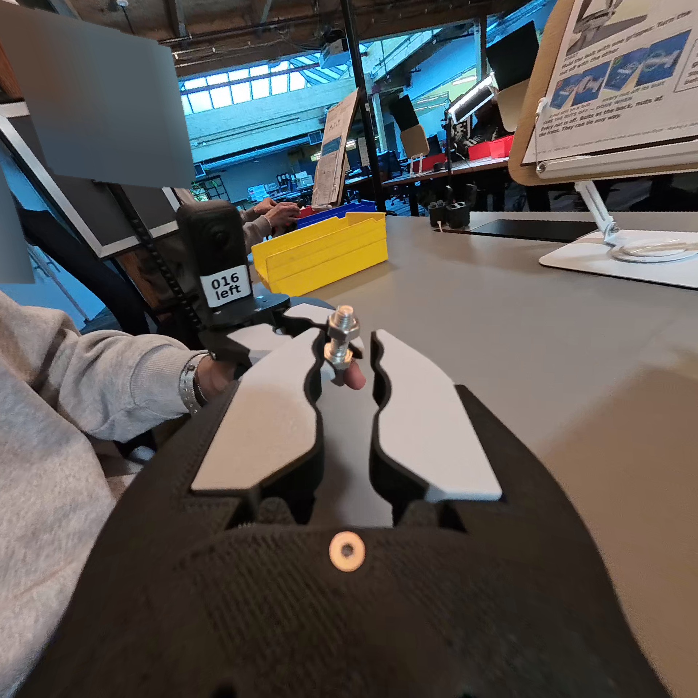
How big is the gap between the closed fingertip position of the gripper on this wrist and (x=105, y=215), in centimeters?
87.3

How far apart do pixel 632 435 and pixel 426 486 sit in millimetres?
229

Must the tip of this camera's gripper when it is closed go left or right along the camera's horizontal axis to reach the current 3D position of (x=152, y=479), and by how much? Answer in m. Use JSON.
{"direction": "left", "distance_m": 0.043}

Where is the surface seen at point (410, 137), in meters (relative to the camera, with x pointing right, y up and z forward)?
(0.546, 1.865, 2.579)

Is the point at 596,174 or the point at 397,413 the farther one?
the point at 596,174

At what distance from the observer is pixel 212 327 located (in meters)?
0.222

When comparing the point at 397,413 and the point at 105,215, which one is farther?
the point at 105,215

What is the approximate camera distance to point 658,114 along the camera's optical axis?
0.291m

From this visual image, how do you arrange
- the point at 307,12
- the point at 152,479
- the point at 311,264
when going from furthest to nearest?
1. the point at 307,12
2. the point at 311,264
3. the point at 152,479

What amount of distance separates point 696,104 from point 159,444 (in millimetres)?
714

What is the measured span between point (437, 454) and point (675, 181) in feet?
8.463

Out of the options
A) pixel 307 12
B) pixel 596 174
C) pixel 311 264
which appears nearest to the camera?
pixel 596 174

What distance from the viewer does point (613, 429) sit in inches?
8.30

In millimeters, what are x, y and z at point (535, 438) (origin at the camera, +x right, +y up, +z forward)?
(141, -67, 221)

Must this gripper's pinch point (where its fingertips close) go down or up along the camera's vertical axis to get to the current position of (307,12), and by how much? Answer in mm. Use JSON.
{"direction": "up", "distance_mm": 5527}

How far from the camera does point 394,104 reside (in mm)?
2447

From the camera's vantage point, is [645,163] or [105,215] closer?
[645,163]

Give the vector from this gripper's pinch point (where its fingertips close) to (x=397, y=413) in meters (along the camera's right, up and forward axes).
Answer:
(0.014, -0.026, -0.061)

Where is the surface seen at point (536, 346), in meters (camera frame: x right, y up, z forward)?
(0.197, 0.003, 0.308)

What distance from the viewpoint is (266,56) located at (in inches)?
196.20

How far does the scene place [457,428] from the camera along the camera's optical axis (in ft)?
0.261

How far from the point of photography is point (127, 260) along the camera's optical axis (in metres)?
1.601

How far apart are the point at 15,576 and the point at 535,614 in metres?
0.297

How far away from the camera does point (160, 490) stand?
0.207ft

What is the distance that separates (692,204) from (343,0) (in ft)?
6.549

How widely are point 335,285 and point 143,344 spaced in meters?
0.394

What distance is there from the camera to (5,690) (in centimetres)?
14.7
